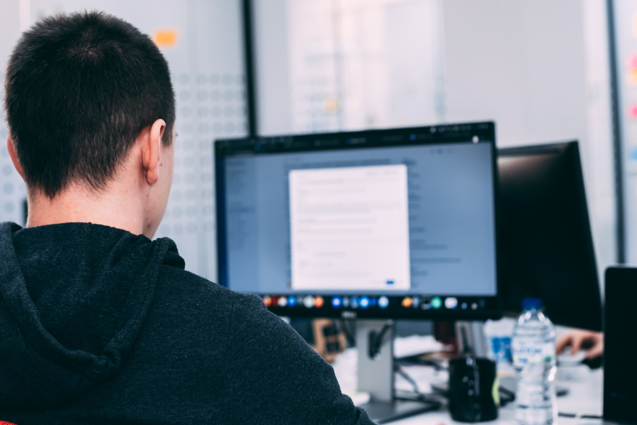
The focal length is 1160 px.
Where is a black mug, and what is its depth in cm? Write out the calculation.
Pixel: (473, 389)
Edge pixels: (470, 356), (475, 421)
Span in the image = √((475 − 470)² + (421 − 356)²) = 65 px
Actual span ≈ 11.2 cm
Depth = focal length × actual span ÷ span in the image = 1160 × 11.2 ÷ 65 = 199.9 cm
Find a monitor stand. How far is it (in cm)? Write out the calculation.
Pixel: (381, 373)
Edge pixels: (363, 318), (397, 419)
Span in the image = √((397 − 363)² + (419 − 318)²) = 107 px
Actual span ≈ 19.3 cm
Depth = focal length × actual span ÷ span in the image = 1160 × 19.3 ÷ 107 = 209.2 cm
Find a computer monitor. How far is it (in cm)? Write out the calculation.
Pixel: (361, 222)
Edge pixels: (217, 217), (494, 227)
Span in the image = √((494 − 217)² + (227 − 217)²) = 277 px
Actual span ≈ 48.9 cm
Depth = focal length × actual span ÷ span in the image = 1160 × 48.9 ÷ 277 = 204.8 cm
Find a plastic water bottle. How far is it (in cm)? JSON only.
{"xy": [534, 367], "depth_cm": 203.6}
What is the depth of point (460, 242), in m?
1.999
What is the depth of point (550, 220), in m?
2.144
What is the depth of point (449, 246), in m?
2.005
